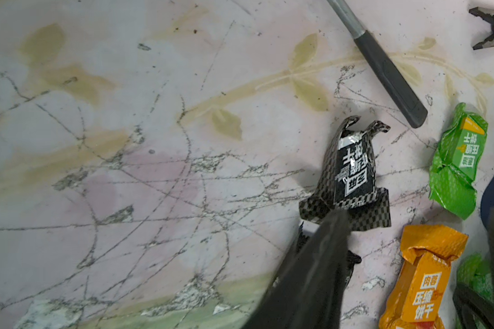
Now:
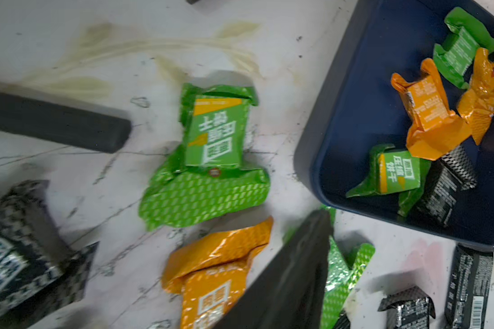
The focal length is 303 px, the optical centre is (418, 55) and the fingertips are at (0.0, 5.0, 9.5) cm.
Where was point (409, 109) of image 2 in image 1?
out of view
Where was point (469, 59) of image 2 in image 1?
out of view
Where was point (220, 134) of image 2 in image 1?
[471, 150]
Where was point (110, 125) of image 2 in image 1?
[422, 109]
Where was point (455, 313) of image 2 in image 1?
out of view
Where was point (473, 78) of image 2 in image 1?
out of view
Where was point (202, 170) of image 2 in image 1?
[455, 171]
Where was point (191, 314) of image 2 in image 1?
[417, 285]
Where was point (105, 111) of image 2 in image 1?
[414, 96]
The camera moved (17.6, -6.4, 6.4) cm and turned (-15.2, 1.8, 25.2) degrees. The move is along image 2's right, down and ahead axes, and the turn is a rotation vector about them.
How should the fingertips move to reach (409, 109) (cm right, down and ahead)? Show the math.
Same point in image 1: out of view, so can't triangulate
Depth by eye ≈ 28.1 cm
Right of the camera ≈ -0.9 cm
Down from the camera ≈ 4.7 cm
From the fingertips = (right, down, depth) − fingertips = (-0.9, 4.7, 28.1) − (0.0, 5.0, 9.5) = (-0.9, -0.3, 18.6) cm
If I closed now, would that point be between the fingertips? no
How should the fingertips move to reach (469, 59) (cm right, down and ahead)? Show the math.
Same point in image 1: out of view, so can't triangulate
Depth by eye ≈ 31.9 cm
Right of the camera = (x − centre x) × depth / focal length = (469 − 418) × 31.9 / 303 = 5.4 cm
Down from the camera = (y − centre y) × depth / focal length = (59 − 55) × 31.9 / 303 = 0.4 cm
From the fingertips = (right, down, depth) − fingertips = (5.4, 0.4, 31.9) − (0.0, 5.0, 9.5) = (5.4, -4.6, 22.4) cm
If I closed now, would that point be between the fingertips? no
